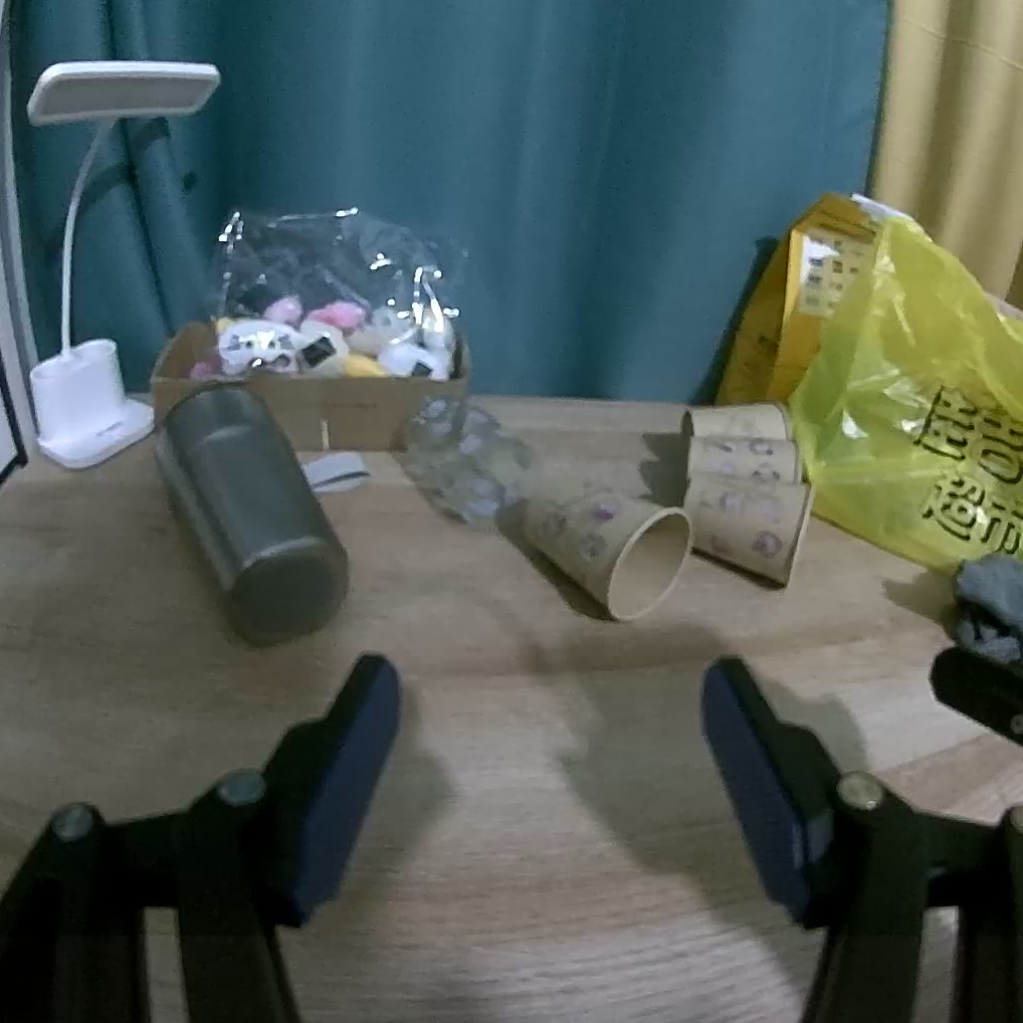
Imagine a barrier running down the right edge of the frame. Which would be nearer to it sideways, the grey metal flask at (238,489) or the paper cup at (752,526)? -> The paper cup
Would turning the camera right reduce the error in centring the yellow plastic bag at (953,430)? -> Yes
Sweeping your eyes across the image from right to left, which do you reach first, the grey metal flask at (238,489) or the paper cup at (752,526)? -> The paper cup
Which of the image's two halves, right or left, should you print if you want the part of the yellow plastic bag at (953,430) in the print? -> Right
